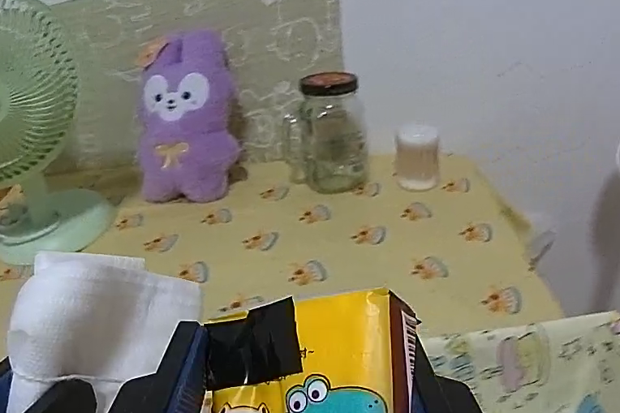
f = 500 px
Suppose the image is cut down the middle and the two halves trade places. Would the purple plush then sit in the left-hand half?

no

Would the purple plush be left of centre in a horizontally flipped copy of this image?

no

